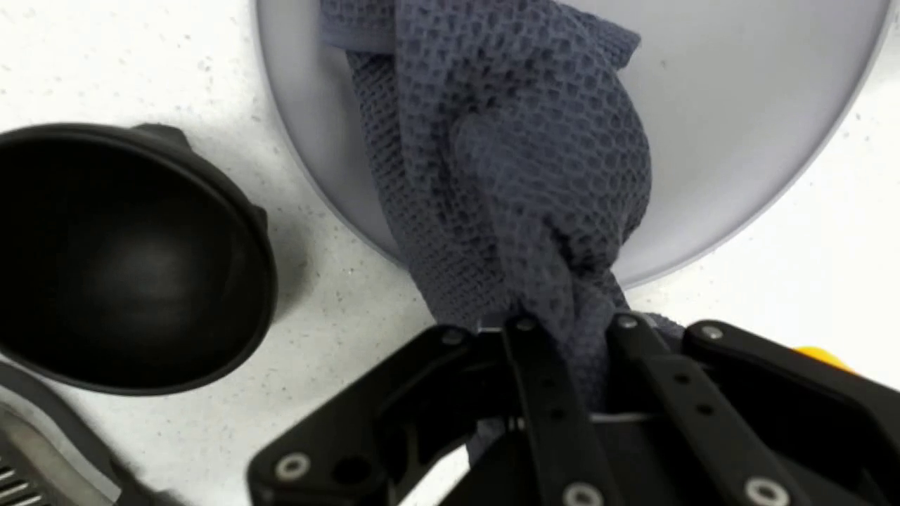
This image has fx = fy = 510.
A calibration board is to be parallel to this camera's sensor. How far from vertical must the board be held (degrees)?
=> 59°
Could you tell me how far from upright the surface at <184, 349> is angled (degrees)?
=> 11°
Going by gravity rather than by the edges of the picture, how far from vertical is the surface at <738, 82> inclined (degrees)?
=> 88°
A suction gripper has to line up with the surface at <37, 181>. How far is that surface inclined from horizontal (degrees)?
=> 63°
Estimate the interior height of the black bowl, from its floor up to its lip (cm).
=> 5.1 cm
